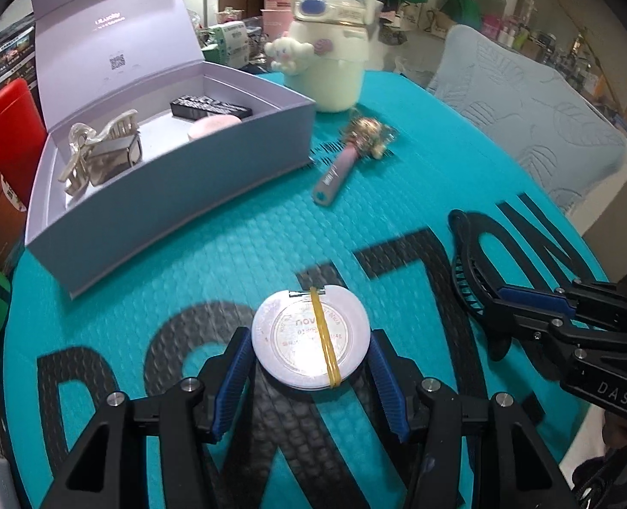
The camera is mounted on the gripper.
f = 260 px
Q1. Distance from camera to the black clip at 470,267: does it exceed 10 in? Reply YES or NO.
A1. NO

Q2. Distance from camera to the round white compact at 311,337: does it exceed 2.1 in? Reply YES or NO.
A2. YES

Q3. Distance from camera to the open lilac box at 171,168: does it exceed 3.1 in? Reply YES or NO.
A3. YES

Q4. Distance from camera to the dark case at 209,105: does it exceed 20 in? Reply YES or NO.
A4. NO

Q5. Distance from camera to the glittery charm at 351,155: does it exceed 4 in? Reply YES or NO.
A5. YES

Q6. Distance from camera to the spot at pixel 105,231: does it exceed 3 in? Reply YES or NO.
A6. YES

